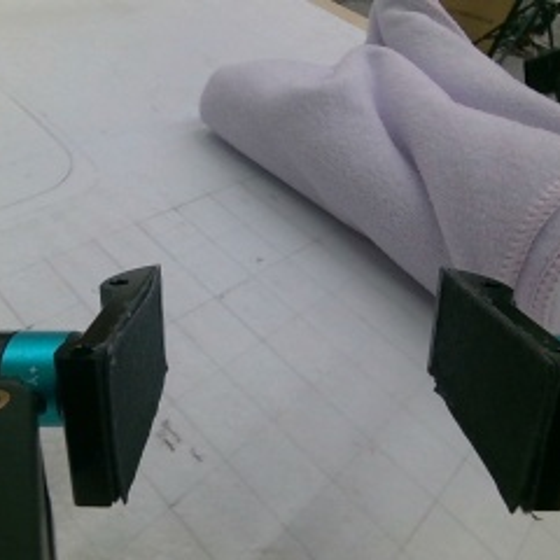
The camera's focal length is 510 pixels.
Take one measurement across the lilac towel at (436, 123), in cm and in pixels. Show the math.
True size ≈ 9.3 cm
Endpoints: (359, 229), (486, 56)
Apparent size = √((486 − 359)² + (229 − 56)²) = 215 px
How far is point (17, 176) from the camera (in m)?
0.208
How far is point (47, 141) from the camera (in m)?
0.230
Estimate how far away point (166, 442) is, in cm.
14.2
